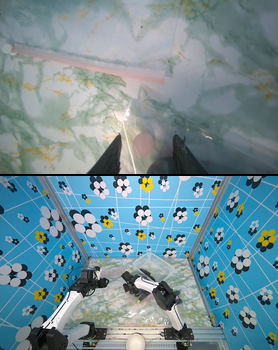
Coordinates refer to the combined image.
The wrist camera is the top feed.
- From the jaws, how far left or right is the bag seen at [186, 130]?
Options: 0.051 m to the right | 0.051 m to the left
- 0.051 m to the right
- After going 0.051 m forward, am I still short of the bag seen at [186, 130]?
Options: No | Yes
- No
